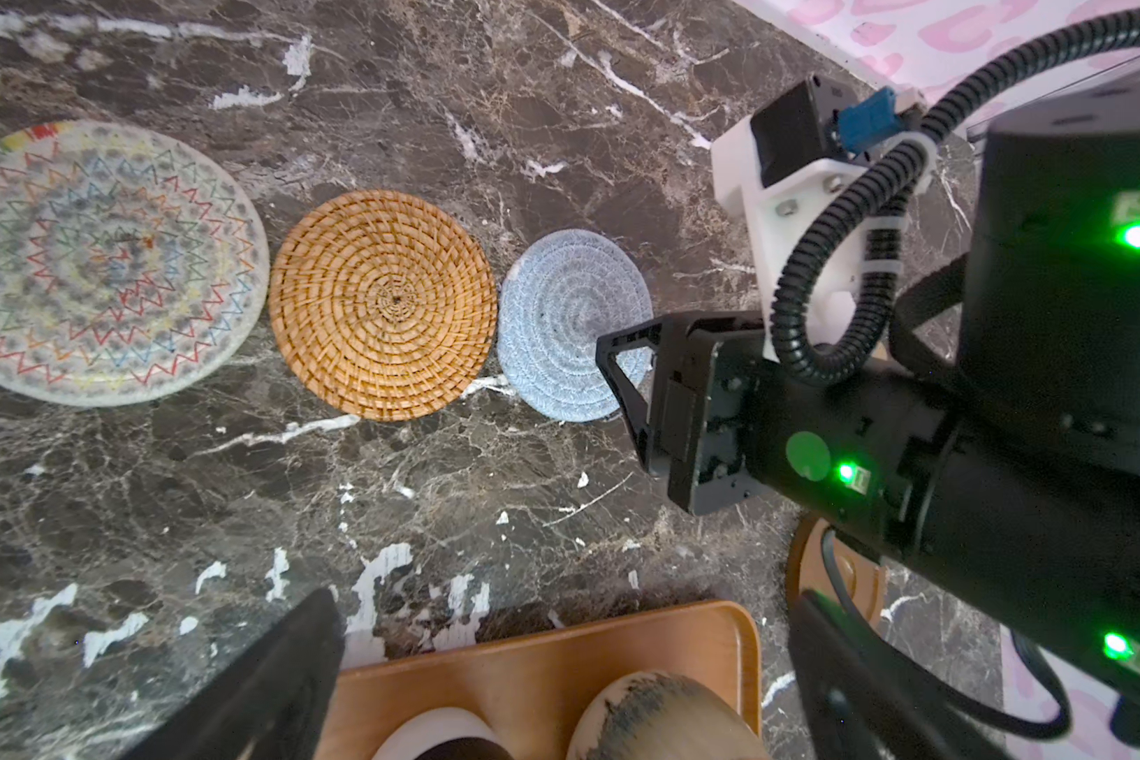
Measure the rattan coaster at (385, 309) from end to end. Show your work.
Real size ~ 10.4 cm
Endpoints: (334, 405), (429, 204)
Apparent size = sqrt((429 - 334)**2 + (405 - 204)**2) = 222 px
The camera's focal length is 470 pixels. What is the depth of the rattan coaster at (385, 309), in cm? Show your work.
Distance from the camera = focal length * real size / apparent size = 470 * 10.4 / 222 = 22.0 cm
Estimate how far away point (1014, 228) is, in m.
0.091
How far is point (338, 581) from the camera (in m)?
0.217
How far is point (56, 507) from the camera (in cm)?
17.6
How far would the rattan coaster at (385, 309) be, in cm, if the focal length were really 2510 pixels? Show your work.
Distance from the camera = focal length * real size / apparent size = 2510 * 10.4 / 222 = 117.6 cm
